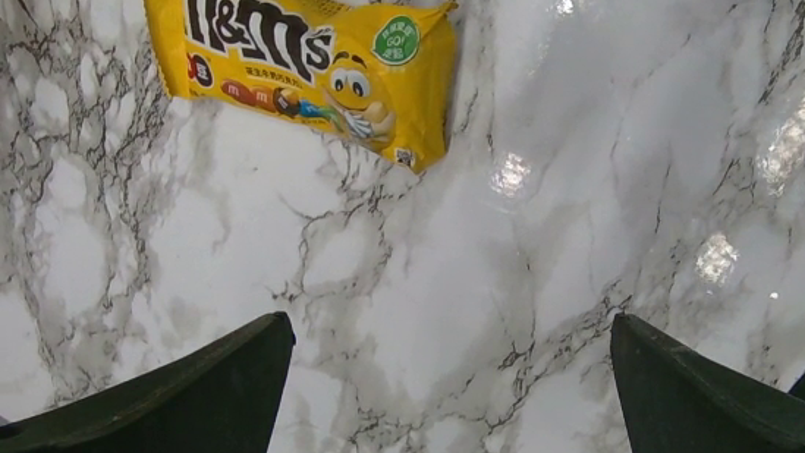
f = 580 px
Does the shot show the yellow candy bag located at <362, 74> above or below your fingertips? In the shot, the yellow candy bag located at <362, 74> is above the fingertips.
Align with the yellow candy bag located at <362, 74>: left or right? I'm going with left.
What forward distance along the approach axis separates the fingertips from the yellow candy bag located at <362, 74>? 3.3 inches forward.
